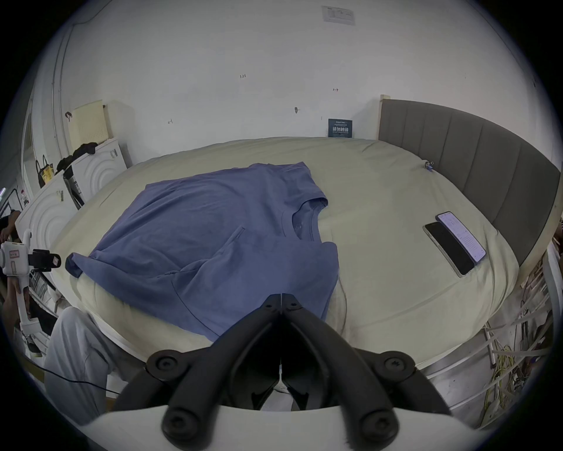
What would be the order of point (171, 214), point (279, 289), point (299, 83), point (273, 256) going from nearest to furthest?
1. point (279, 289)
2. point (273, 256)
3. point (171, 214)
4. point (299, 83)

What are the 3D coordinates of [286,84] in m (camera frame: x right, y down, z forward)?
(0.032, -0.922, 0.832)

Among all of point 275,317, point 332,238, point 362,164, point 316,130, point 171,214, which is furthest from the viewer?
point 316,130

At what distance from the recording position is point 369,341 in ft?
0.483

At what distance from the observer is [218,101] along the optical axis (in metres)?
0.899

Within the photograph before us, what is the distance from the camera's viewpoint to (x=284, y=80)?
0.811m

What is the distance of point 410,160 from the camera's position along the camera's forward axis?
0.500 m

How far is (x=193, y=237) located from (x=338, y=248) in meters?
0.266

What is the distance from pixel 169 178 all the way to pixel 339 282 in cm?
70.3

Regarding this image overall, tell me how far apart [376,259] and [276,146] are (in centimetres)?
71.2

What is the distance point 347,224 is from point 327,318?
0.603 feet

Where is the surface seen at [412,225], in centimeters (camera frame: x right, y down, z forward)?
(27.8, -0.2, 28.5)

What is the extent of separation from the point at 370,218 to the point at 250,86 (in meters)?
1.122

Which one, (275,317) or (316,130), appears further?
(316,130)

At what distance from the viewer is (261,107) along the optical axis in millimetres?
937

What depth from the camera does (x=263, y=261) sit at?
0.236 metres

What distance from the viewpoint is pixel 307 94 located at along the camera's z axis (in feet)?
2.854

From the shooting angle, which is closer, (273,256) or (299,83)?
(273,256)

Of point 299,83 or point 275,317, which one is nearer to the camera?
point 275,317

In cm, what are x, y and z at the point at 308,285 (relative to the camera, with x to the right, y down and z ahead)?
(3.5, 7.5, 20.1)

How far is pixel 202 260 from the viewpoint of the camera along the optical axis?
0.243m

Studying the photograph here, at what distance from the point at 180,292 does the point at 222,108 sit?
120.7 centimetres

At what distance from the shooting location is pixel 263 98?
2.945ft
